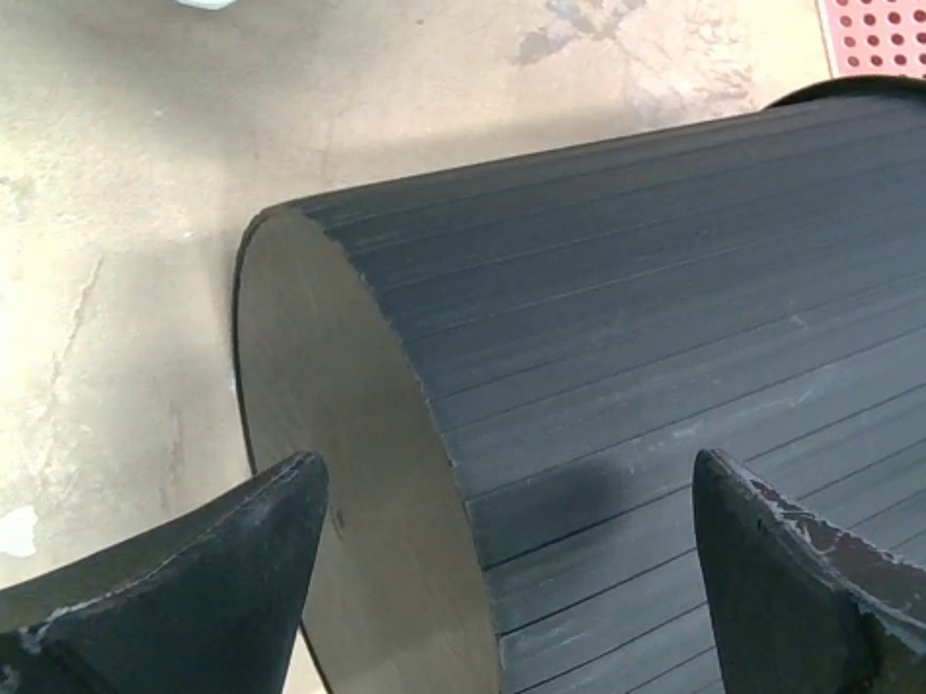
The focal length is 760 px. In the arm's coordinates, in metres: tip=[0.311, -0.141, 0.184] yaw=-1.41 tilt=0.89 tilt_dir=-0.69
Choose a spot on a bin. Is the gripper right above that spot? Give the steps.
Bin: at (735, 312)
Going straight down, the gripper lands at: (499, 461)
Gap right in the image ≈ 0.071 m
Gap up in the image ≈ 0.019 m
Image right, in the arm's axes = (cos(yaw), sin(yaw)) = (cos(-1.41), sin(-1.41)) = (0.160, -0.987)
Image up, in the arm's axes = (-sin(yaw), cos(yaw)) = (0.987, 0.160)
Move = gap right × image right + gap up × image up = 0.071 × (0.160, -0.987) + 0.019 × (0.987, 0.160) = (0.030, -0.067) m
New position = tip + move = (0.311, -0.141) + (0.030, -0.067) = (0.341, -0.208) m
Length of the move = √(0.030² + (-0.067)²) = 0.073 m
Lined up (within 0.02 m)? 0.073 ≥ 0.02, so no
